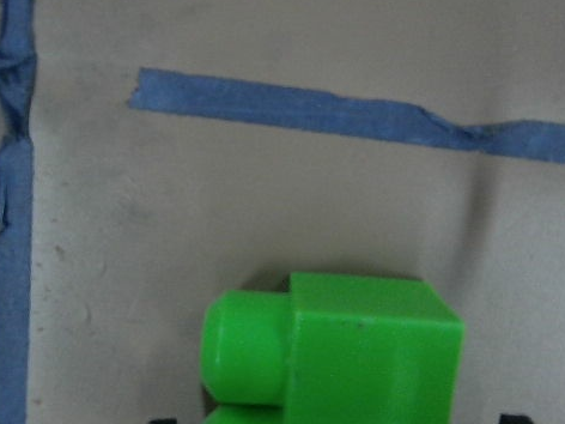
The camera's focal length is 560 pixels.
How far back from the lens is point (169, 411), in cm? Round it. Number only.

15

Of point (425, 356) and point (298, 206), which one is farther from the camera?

point (298, 206)

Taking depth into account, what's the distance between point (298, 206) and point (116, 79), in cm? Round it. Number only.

5

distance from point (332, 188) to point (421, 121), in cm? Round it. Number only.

3

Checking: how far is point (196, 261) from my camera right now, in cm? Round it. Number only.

15

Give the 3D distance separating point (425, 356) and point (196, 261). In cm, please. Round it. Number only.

6

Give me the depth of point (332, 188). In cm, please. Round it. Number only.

14

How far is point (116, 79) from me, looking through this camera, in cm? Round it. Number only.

14

